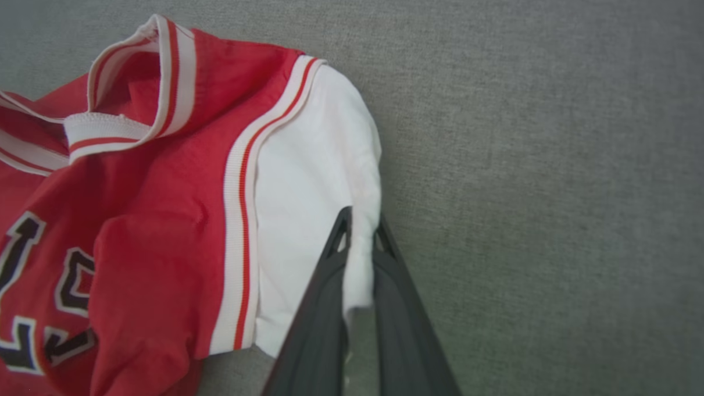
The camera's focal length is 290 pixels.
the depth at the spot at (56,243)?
0.125 m
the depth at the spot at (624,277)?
0.118 m
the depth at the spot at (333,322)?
0.064 m
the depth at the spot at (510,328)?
0.123 m
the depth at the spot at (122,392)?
0.103 m
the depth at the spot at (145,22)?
0.207 m
